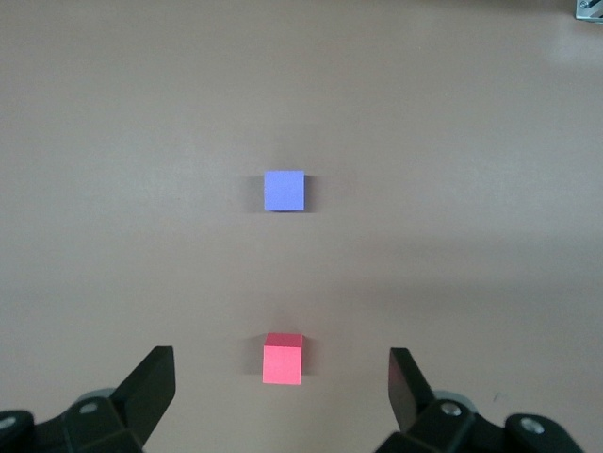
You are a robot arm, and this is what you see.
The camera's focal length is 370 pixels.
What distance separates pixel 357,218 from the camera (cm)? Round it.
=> 62cm.
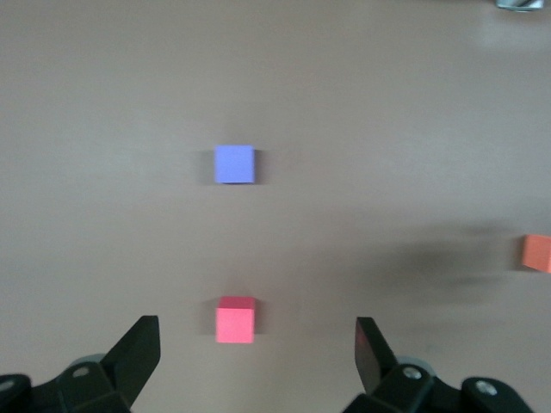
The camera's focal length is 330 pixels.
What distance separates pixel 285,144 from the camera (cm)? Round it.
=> 61cm.
